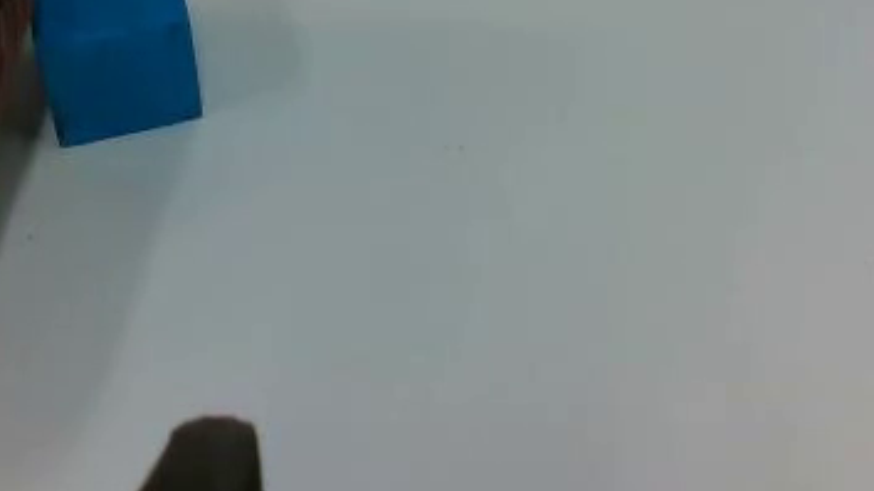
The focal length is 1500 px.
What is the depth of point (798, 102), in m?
0.503
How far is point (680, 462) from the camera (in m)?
0.420
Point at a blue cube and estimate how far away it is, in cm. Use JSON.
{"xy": [114, 40], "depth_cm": 46.9}
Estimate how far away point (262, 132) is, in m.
0.502
